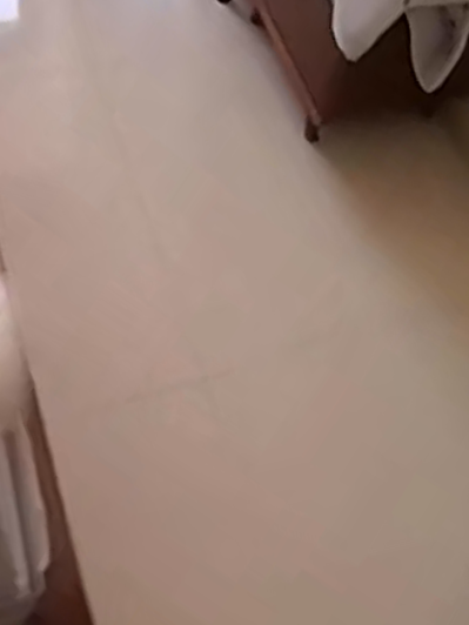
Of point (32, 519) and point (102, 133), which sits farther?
point (102, 133)

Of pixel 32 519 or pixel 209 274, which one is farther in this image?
pixel 209 274

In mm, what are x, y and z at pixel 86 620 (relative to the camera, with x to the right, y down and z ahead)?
(-194, 403, 1123)

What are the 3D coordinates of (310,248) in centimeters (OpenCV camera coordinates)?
(20.0, -16.9, 224.8)

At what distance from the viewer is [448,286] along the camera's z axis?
214.7cm

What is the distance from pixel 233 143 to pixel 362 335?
60.4cm

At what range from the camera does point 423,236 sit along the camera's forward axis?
7.054 feet

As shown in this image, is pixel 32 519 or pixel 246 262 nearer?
pixel 32 519

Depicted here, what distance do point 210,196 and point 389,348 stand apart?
61.2 cm

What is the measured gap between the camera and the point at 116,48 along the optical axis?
237.2cm

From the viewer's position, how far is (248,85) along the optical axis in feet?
6.99

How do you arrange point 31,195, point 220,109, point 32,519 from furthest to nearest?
point 31,195
point 220,109
point 32,519

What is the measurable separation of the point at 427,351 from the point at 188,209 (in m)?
0.72

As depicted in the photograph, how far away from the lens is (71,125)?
2413mm

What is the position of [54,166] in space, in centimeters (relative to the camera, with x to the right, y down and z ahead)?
(-51.2, -41.7, 241.7)

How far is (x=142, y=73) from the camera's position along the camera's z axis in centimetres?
232.0

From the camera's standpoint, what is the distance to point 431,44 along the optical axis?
62.81 inches

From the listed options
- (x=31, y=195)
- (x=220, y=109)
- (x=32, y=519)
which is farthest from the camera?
(x=31, y=195)

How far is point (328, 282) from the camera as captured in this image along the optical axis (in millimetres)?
2254

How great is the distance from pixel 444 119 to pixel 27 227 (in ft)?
3.91

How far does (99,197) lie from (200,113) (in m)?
0.36

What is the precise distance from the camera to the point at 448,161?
2.08 metres

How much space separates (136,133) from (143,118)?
0.05 metres
